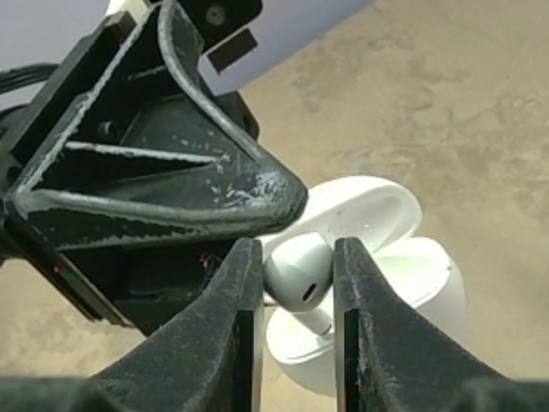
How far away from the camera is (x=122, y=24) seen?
0.25 metres

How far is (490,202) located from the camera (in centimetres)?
45.1

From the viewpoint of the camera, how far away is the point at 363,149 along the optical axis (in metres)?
0.55

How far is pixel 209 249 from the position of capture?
212 mm

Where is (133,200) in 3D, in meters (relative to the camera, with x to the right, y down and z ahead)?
(-0.039, -0.002, 0.199)

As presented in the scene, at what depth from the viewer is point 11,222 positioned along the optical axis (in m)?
0.21

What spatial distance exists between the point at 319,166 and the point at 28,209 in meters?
0.38

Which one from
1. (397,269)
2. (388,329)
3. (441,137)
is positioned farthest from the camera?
(441,137)

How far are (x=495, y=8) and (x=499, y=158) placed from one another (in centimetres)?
20.7

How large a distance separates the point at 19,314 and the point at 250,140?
0.47 meters

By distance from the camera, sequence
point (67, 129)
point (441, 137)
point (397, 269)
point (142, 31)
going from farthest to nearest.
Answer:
point (441, 137) > point (142, 31) > point (67, 129) > point (397, 269)

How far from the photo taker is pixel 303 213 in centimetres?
17.2

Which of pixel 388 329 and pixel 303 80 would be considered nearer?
pixel 388 329

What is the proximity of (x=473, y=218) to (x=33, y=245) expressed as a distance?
306 millimetres

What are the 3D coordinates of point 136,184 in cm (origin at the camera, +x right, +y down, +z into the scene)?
(-3.9, -0.6, 20.5)

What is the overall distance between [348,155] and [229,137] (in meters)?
0.36

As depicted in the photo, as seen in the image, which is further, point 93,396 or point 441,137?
point 441,137

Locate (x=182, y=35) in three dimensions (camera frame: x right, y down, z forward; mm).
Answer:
(-32, -59, 246)

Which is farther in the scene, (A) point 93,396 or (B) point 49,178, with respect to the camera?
(B) point 49,178

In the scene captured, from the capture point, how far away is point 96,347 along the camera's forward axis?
52.6 cm

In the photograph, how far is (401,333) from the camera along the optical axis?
0.09 metres

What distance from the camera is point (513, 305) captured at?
0.39 meters

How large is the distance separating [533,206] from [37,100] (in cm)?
31.3
